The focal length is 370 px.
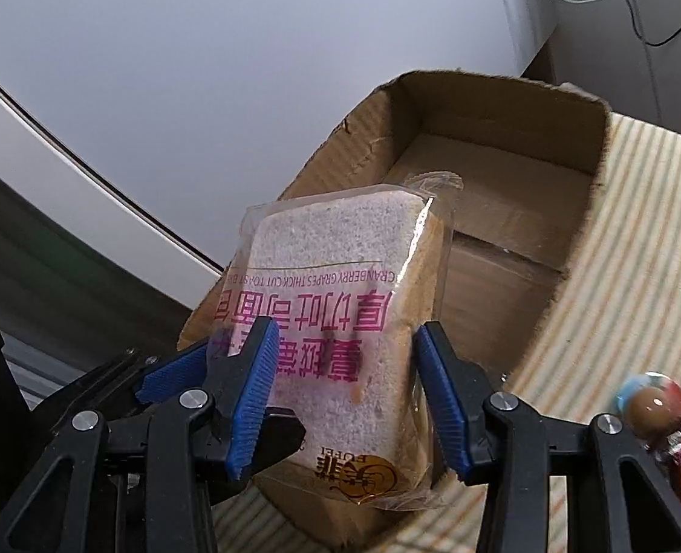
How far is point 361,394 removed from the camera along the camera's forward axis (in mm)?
109

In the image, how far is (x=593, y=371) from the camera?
158 mm

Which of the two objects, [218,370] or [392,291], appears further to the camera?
[392,291]

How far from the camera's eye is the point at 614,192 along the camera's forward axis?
188 mm

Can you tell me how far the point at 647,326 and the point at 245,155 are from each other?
29.3 centimetres

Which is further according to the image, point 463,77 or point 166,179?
point 166,179

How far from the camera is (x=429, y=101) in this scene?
0.839ft

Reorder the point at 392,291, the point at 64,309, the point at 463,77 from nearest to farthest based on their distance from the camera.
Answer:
the point at 392,291 < the point at 463,77 < the point at 64,309

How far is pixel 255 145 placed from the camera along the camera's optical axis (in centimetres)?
26.9

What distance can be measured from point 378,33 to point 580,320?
0.281 meters

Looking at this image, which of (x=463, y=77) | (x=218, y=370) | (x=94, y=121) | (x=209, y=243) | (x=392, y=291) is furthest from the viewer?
(x=209, y=243)

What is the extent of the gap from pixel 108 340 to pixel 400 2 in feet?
1.653

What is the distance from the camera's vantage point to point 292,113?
0.274 meters

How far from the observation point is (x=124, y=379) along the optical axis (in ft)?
0.474

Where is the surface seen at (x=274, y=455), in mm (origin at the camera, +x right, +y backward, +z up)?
(-20, -104, -56)

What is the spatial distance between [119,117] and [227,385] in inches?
7.99

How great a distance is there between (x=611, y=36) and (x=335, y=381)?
0.632 m

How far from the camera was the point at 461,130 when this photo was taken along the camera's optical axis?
0.848 ft

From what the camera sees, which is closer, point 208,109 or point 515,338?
point 515,338

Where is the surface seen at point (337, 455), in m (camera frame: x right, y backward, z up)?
(-0.001, -0.105, -0.055)

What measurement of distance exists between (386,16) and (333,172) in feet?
0.548

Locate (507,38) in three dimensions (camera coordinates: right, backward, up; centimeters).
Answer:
(22.6, -38.6, 31.1)

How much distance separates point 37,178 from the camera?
17.0cm
